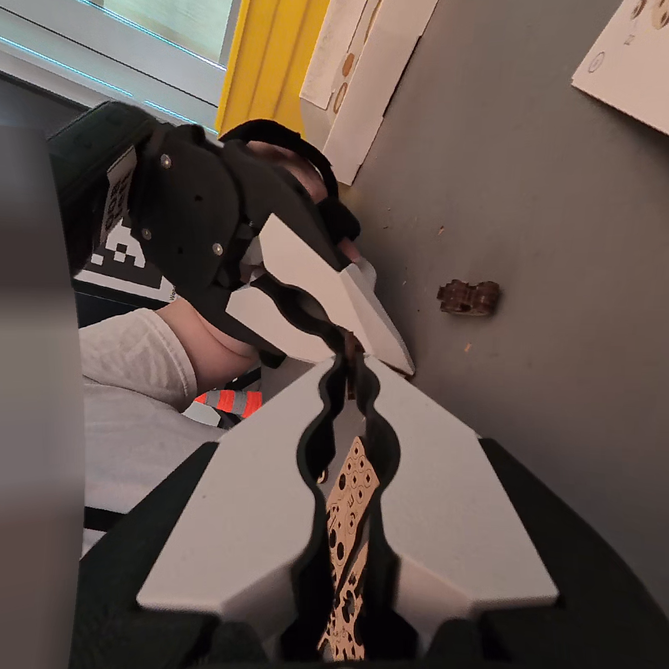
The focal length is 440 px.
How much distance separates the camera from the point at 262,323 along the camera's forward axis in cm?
23.3

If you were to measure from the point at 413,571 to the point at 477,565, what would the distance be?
1.0 centimetres

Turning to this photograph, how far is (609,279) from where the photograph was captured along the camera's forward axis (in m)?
0.138

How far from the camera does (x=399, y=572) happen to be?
0.064 m

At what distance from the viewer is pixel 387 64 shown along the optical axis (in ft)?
1.093

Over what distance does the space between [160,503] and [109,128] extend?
18.2cm

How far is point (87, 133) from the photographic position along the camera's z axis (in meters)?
0.194

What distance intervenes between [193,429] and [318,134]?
12.12 inches

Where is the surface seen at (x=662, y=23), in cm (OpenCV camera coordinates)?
(9.9, -9.2, 14.2)

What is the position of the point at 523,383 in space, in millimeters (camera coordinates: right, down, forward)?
(70, 20, 157)

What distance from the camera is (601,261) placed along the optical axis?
0.142m

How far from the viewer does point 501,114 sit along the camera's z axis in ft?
0.706

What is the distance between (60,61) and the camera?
2417 mm

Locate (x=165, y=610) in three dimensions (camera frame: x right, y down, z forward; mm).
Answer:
(-25, 41, 59)

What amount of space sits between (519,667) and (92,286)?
1.012 metres

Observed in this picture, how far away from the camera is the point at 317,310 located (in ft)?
0.801
